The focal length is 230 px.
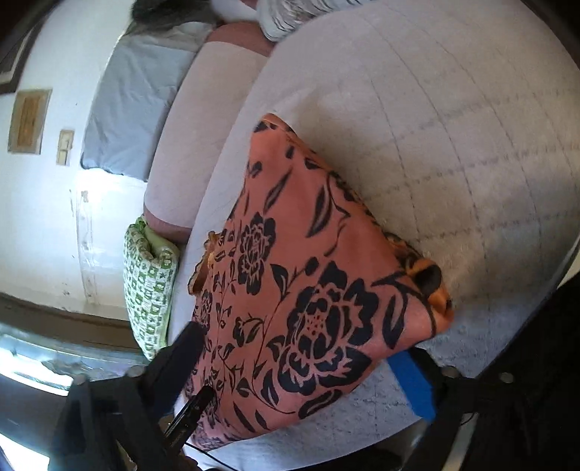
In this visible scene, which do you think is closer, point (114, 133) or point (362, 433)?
point (362, 433)

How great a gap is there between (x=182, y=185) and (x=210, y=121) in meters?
0.223

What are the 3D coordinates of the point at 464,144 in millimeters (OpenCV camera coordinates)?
(90, -50, 87)

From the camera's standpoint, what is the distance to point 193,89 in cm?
55.3

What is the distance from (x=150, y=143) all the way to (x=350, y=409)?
0.900 meters

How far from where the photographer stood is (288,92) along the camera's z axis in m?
0.286

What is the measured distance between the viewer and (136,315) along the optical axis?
0.710 metres

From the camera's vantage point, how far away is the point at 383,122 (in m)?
0.137

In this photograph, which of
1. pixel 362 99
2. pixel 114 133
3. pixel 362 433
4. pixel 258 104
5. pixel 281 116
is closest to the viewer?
pixel 362 433

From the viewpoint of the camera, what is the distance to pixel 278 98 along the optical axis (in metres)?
0.318

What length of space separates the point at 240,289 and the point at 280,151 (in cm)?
11.9

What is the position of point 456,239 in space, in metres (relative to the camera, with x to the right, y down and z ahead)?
(0.078, 0.000, 0.088)

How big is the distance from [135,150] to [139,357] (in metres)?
1.181

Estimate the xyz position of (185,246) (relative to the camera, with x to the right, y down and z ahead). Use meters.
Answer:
(-0.388, 0.034, 0.796)

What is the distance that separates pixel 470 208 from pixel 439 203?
0.018 m

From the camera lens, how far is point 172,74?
560 millimetres

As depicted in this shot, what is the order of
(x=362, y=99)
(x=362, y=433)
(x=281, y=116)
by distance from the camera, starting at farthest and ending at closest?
(x=281, y=116)
(x=362, y=99)
(x=362, y=433)

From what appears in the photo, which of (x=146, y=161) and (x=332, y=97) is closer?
(x=332, y=97)

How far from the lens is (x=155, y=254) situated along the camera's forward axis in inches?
28.12

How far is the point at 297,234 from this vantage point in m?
0.134

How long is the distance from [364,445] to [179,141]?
77.4cm

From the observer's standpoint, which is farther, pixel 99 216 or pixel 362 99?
pixel 99 216

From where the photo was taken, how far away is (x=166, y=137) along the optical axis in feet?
2.051
